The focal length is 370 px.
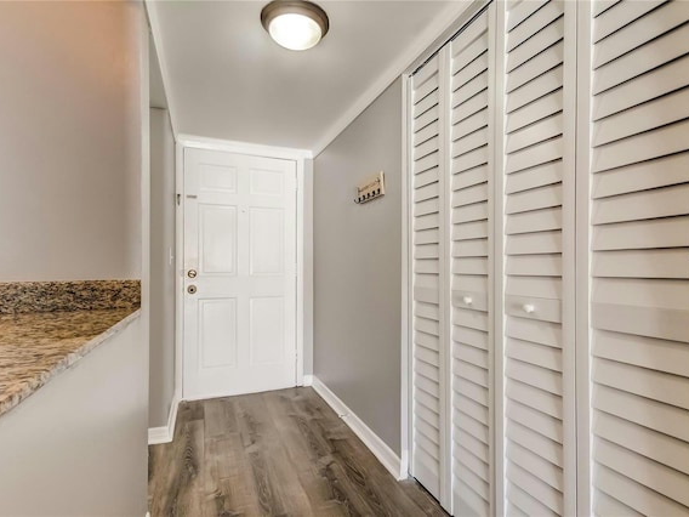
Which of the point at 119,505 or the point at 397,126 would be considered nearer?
the point at 119,505

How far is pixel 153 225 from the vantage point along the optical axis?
2.29 meters

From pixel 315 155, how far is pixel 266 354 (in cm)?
184

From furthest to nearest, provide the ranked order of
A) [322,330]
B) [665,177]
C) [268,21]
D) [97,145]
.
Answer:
1. [322,330]
2. [268,21]
3. [97,145]
4. [665,177]

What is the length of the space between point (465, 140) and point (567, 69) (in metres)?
0.47

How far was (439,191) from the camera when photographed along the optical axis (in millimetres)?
1648

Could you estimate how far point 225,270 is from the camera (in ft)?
10.3

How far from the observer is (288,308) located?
11.0ft

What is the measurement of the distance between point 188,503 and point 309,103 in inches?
91.5

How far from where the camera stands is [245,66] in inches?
77.0

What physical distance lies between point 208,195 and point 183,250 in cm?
49

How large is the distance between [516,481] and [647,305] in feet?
2.48

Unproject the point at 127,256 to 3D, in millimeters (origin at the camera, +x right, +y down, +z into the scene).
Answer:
(-785, -7, 1339)

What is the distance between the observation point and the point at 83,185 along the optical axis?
1293 millimetres

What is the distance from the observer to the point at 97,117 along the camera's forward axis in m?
1.31

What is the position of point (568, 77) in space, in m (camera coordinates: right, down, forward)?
(0.65, -0.52, 1.06)

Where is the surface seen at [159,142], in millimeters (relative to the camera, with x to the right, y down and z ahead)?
(-1153, -722, 2299)

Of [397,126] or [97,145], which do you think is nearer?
[97,145]

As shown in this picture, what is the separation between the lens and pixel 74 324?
0.94 metres

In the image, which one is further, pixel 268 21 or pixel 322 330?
pixel 322 330

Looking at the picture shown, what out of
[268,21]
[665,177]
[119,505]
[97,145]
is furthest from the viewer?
[268,21]

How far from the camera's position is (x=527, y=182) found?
1220 mm

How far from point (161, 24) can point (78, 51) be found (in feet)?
1.52
